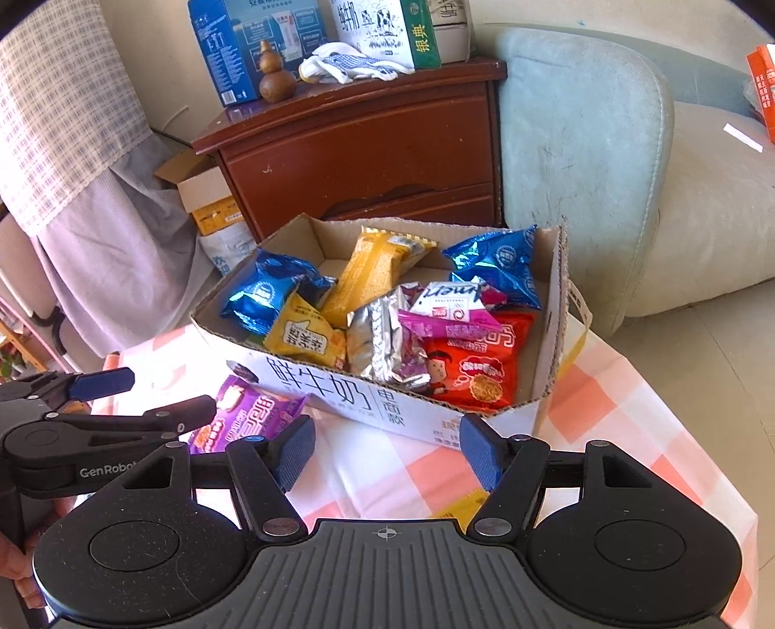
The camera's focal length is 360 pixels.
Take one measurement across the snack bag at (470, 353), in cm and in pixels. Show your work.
Real span ≈ 7.0 cm
Edge pixels: (424, 342), (517, 365)
Span in pixels = √((517 − 424)² + (365 − 342)²) = 96 px
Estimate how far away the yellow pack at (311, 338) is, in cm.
27.7
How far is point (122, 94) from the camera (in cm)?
44.2
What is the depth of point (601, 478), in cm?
6.5
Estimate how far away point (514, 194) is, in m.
0.554
